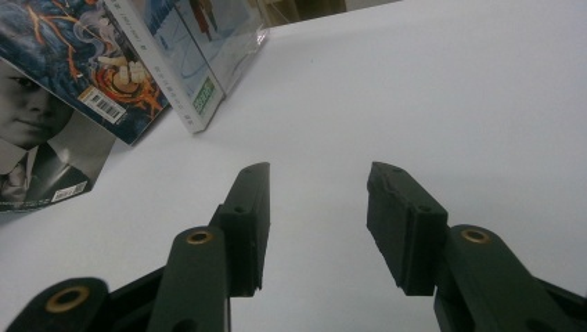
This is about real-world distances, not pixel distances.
1. The spot at pixel 97,94 from the spot at pixel 439,197, distance?
A string stretched from the spot at pixel 97,94 to the spot at pixel 439,197 would measure 324 mm.
2. More than 300 mm between the camera and the spot at pixel 320,148?
nope
3. Need to know the nearer one: the spot at pixel 295,317 or the spot at pixel 395,116.
Comparing how far the spot at pixel 295,317 and the spot at pixel 395,116 are from the camera, the nearer is the spot at pixel 295,317.
